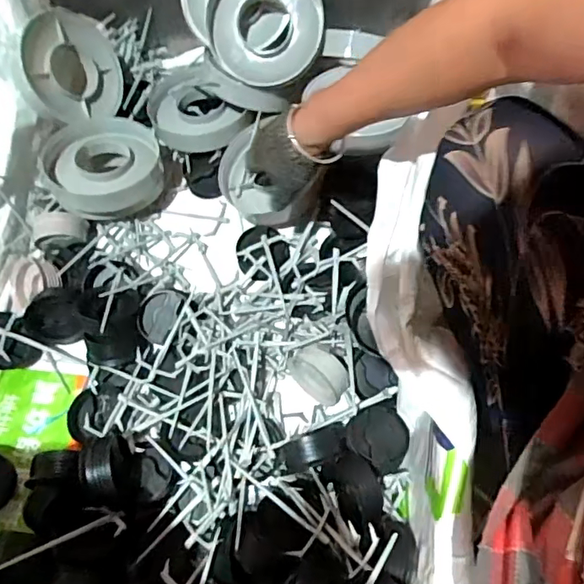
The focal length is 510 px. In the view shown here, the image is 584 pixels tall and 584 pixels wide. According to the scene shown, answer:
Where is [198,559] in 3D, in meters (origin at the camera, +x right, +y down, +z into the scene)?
(-0.101, 0.290, 0.552)

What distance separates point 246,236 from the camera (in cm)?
70.8

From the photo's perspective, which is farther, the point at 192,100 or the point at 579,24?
the point at 192,100

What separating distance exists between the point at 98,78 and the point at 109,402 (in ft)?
1.619

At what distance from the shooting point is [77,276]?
710 millimetres

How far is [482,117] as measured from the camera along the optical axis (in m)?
0.356

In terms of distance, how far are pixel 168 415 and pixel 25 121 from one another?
0.469 meters

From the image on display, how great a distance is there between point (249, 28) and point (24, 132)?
0.356 meters

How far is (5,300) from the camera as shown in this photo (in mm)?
691

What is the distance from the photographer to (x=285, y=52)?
0.709 m

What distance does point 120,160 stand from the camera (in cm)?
76.6

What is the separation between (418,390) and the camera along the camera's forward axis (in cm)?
45.2

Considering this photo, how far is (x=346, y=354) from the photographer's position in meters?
0.625

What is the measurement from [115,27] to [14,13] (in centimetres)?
17.3

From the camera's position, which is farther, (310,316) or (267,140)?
(310,316)

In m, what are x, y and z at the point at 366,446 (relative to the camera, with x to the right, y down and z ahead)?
(0.084, 0.173, 0.571)

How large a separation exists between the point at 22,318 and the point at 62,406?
0.126 meters

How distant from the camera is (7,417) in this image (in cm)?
64.9

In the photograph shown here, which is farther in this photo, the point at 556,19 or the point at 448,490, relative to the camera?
the point at 448,490

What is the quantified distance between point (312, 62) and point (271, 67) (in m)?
0.059

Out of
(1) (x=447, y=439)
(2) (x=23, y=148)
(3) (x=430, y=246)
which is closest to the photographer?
(3) (x=430, y=246)

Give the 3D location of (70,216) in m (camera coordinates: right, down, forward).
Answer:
(-0.306, -0.104, 0.703)

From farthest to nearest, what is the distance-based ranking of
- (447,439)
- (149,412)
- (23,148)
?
(23,148)
(149,412)
(447,439)
